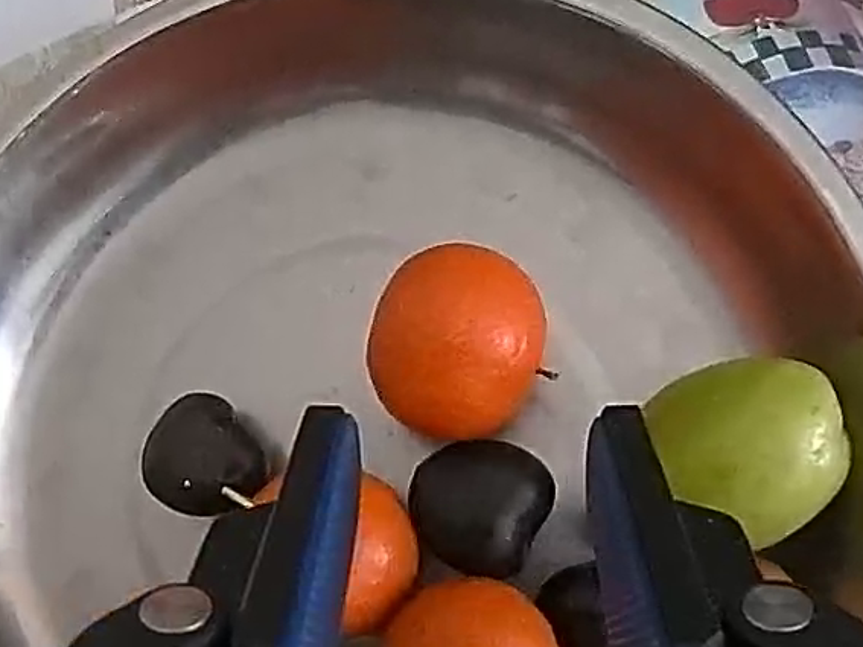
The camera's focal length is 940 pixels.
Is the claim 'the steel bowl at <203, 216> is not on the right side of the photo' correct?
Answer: yes
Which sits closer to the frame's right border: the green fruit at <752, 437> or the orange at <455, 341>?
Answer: the green fruit
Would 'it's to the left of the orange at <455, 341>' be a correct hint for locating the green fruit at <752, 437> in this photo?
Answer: no
